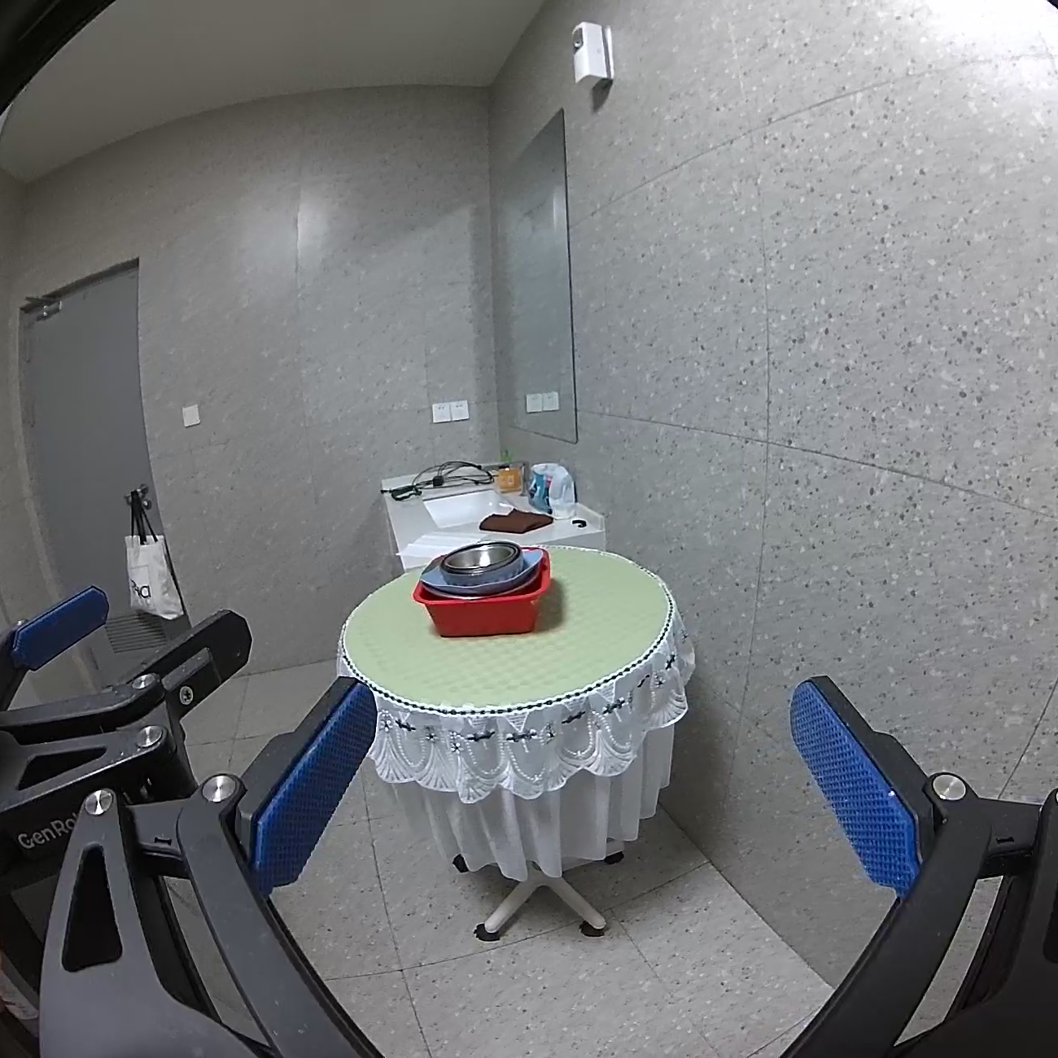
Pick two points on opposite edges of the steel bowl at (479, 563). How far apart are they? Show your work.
Real size: about 13.3 cm
Edge pixels: (439, 568), (522, 558)
Size in the image = sqrt((522 - 439)^2 + (568 - 558)^2) = 84 px
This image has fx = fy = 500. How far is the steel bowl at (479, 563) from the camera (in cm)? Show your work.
Depth = focal length * real size / size in the image = 500 * 13.3 / 84 = 79.2 cm
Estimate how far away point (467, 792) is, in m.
0.61
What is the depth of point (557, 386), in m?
1.63
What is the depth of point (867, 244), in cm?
52.2
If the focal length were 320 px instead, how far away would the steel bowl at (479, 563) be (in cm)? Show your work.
Depth = focal length * real size / size in the image = 320 * 13.3 / 84 = 50.7 cm
